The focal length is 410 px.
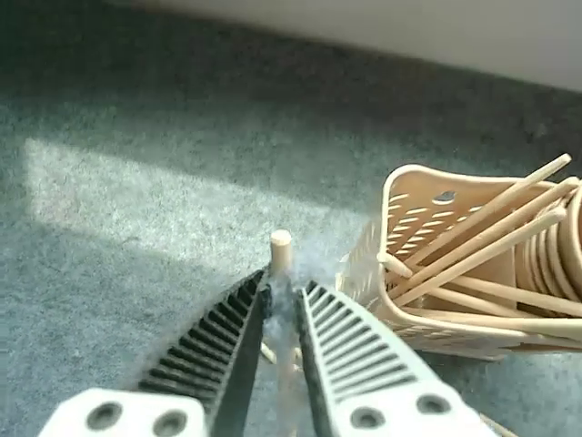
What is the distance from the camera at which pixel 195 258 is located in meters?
0.35

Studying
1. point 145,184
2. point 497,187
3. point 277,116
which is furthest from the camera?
point 277,116

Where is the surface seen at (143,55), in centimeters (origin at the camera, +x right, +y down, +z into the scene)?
(-14.9, -16.5, 41.5)

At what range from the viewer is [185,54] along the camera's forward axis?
41.8 centimetres

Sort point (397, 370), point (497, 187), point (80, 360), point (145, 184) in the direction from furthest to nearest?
point (145, 184) > point (80, 360) > point (497, 187) > point (397, 370)

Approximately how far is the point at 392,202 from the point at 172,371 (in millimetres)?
167

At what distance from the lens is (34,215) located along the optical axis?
35.4 centimetres

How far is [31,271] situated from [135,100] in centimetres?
18.0

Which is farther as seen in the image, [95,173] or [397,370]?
[95,173]

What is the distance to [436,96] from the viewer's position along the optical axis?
0.42m

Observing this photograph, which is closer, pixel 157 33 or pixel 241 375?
pixel 241 375

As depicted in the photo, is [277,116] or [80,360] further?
[277,116]

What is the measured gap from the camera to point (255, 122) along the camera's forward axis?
1.300 feet

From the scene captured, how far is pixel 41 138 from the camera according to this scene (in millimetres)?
379

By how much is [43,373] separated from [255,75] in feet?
1.05

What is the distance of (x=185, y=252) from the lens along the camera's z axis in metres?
0.35

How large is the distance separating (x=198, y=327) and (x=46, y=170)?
339 mm

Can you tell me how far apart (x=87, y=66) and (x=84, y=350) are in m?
0.27

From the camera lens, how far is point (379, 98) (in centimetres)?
41.2

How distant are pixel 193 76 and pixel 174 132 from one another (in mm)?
65

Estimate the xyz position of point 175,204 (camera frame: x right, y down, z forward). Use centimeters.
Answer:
(-10.3, -1.3, 36.4)

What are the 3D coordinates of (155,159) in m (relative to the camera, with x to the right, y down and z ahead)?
(-0.125, -0.054, 0.378)

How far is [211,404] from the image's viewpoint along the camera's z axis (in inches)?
3.14
